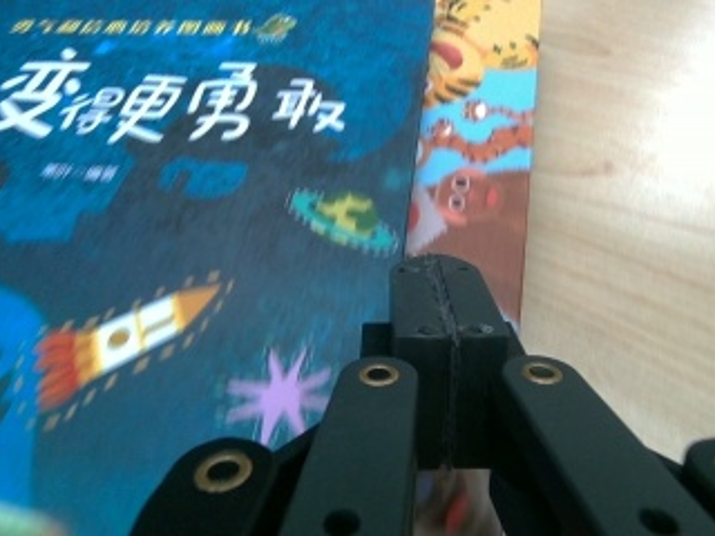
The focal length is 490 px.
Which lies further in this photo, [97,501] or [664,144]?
[664,144]

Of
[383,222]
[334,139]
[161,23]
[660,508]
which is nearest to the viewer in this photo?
[660,508]

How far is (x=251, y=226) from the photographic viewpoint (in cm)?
11.3

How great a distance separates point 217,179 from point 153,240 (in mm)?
23

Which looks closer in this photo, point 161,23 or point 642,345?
point 642,345

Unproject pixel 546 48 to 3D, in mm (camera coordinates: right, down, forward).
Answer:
(76, -89, 191)

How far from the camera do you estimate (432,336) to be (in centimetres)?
7.3

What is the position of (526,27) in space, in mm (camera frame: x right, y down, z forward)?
(60, -85, 167)

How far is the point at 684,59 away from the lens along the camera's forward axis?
178 mm

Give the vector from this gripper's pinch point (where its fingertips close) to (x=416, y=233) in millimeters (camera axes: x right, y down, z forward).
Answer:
(-1, -15, 11)

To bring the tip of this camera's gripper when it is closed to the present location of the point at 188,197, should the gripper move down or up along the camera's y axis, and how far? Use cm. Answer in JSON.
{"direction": "up", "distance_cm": 2.4}

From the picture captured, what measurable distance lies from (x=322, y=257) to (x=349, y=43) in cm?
9.8

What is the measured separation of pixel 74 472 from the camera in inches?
3.39

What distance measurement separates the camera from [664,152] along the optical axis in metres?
0.156

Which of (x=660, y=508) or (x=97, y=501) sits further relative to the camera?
(x=97, y=501)

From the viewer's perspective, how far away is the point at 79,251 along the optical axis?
0.380 feet

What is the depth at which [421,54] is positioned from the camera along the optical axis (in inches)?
6.28

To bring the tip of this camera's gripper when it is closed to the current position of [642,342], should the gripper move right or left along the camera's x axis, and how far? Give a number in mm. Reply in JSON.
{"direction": "right", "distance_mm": 60}

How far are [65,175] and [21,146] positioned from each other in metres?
0.027

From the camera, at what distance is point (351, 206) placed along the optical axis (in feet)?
0.374

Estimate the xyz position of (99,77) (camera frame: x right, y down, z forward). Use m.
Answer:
(-0.088, -0.065, 0.171)

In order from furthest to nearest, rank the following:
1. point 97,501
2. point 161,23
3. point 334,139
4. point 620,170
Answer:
1. point 161,23
2. point 620,170
3. point 334,139
4. point 97,501

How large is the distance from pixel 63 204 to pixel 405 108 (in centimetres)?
9.7

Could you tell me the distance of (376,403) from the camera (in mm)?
62

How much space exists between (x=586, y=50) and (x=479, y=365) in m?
0.170

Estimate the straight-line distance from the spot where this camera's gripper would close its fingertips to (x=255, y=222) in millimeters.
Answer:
43
